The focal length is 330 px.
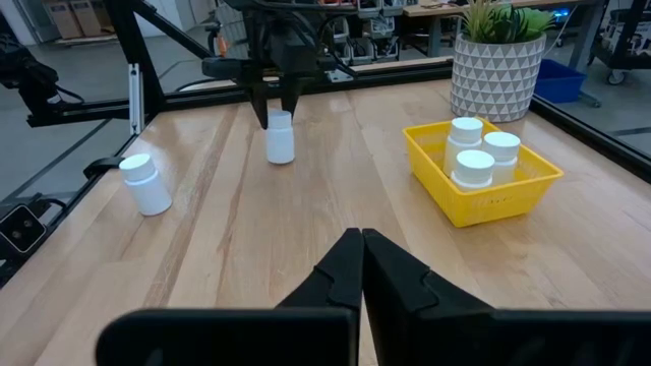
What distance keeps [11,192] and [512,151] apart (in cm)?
288.3

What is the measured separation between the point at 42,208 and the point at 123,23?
0.40 metres

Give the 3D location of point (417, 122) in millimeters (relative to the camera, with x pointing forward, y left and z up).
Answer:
(566, -157, 107)

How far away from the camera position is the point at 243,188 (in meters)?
0.45

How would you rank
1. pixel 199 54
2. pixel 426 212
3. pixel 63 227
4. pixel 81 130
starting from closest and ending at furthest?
1. pixel 426 212
2. pixel 63 227
3. pixel 199 54
4. pixel 81 130

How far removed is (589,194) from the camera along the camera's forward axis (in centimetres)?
37.2

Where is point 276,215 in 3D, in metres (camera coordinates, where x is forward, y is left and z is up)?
(0.392, 0.060, -0.036)

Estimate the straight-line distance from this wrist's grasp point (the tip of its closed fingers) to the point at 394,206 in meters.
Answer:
0.28

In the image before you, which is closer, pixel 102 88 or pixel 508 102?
pixel 508 102

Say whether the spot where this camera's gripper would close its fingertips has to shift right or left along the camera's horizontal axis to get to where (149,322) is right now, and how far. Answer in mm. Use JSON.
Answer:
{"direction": "left", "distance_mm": 29}

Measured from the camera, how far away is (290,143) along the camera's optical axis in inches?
19.13

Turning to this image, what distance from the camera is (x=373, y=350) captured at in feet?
0.81

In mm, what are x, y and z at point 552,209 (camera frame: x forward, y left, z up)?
(356, -247, -28)

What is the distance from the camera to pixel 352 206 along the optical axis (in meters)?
0.39

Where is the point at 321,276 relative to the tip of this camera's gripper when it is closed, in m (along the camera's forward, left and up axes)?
(-0.038, 0.011, -0.001)

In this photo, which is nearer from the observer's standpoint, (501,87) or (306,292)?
(306,292)

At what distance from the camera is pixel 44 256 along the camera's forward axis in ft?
1.21

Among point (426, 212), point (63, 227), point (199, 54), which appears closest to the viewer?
point (426, 212)

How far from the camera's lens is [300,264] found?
1.066 ft

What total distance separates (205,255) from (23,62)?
0.63 metres

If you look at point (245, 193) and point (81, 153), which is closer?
point (245, 193)

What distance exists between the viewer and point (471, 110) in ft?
1.79

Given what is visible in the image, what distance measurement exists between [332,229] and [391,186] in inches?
4.19

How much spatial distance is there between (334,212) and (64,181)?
254.5cm

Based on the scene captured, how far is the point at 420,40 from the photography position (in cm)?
249.9

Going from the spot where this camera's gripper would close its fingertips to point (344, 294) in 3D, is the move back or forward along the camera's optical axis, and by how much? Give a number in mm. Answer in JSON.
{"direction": "back", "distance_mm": 47}

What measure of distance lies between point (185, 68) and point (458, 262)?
3716mm
